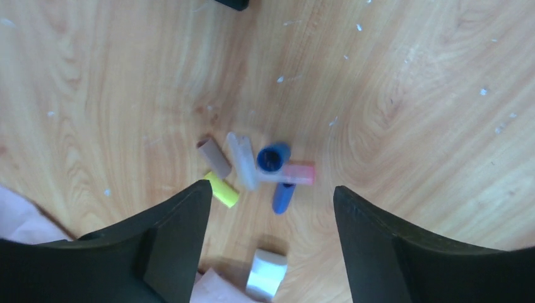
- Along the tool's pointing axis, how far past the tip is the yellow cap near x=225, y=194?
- ~28 millimetres
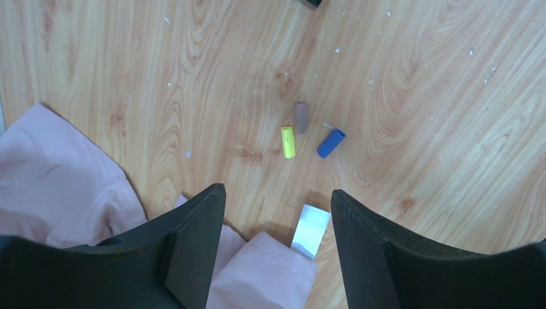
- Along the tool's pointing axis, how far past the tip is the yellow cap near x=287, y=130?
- ~115 millimetres
